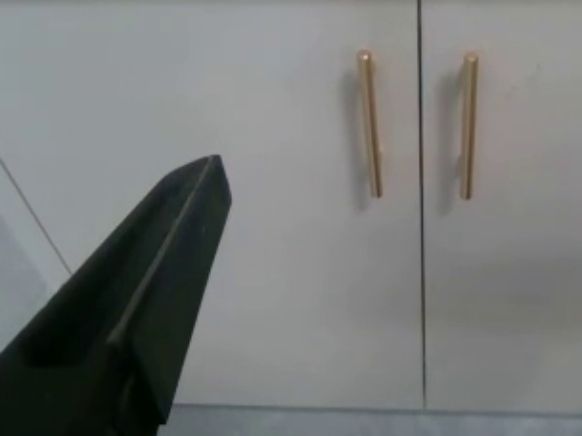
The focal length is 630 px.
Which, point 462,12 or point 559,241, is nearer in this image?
point 462,12

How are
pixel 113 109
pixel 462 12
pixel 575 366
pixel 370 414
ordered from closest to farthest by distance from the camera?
pixel 462 12, pixel 113 109, pixel 575 366, pixel 370 414

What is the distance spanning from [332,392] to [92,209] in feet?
1.352

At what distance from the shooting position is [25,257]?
0.712m

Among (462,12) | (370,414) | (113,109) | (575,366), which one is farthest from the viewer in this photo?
(370,414)

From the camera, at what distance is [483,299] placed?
2.175 ft

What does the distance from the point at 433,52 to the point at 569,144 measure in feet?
0.476

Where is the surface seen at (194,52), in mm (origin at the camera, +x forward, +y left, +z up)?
(484, 69, 124)

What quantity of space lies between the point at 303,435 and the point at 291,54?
0.705 metres

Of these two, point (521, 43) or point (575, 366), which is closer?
point (521, 43)

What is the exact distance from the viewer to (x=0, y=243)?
675 millimetres

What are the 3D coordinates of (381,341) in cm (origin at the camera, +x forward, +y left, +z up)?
(75.2, -11.1, -14.8)

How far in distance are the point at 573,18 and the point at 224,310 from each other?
0.496 metres

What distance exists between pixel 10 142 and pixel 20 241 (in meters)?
0.144

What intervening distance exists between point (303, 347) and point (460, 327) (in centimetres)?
19.5

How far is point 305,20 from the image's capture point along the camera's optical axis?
44.5cm

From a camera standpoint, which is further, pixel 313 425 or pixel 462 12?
pixel 313 425

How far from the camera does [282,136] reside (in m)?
0.532

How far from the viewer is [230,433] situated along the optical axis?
1.027 metres

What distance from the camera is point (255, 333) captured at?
771 millimetres

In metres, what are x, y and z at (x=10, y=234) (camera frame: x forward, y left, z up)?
(0.686, 0.273, -0.015)

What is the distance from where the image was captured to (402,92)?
0.477 m

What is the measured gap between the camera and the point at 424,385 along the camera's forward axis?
0.828 meters
